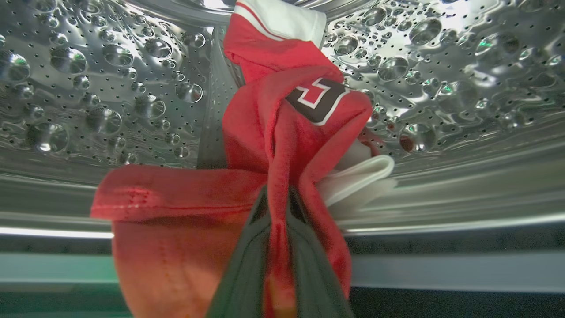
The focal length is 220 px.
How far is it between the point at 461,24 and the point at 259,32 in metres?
0.193

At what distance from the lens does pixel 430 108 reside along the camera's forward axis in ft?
0.665

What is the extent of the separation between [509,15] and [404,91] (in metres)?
0.097

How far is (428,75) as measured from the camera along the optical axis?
0.679 feet

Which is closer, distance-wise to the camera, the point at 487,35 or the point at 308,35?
the point at 487,35

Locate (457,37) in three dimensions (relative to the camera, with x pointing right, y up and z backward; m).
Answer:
(0.165, 0.126, -0.194)

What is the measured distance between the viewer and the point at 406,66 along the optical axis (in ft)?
0.716

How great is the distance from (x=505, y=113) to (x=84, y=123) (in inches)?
14.56

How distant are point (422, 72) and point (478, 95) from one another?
2.14 inches

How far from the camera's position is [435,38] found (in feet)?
0.677

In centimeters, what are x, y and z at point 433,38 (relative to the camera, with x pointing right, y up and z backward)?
(15.0, 13.2, -20.7)

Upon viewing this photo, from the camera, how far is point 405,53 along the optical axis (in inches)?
8.65

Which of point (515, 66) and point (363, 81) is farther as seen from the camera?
point (363, 81)

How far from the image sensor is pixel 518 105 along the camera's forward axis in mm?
158

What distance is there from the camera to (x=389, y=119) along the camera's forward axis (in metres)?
0.216

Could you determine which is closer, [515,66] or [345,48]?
[515,66]

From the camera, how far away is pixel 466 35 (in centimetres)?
18.9

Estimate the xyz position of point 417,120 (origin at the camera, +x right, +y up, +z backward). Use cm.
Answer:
(13.0, 4.8, -20.5)

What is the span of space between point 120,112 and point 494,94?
34.5 centimetres

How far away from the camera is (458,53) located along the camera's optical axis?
7.63 inches

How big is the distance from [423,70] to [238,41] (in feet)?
0.610
